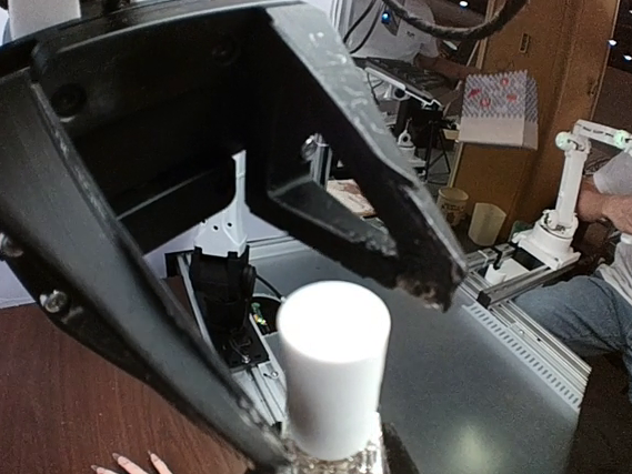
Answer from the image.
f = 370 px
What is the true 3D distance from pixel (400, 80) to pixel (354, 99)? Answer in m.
Looks like 0.593 metres.
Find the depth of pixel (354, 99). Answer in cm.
Roughly 7.7 centimetres.
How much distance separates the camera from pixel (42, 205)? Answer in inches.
Estimated at 1.8 inches.
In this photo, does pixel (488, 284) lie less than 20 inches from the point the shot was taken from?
no
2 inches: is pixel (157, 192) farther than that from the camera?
yes
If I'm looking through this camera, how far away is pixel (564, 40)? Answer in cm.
It's 186.5 centimetres away.
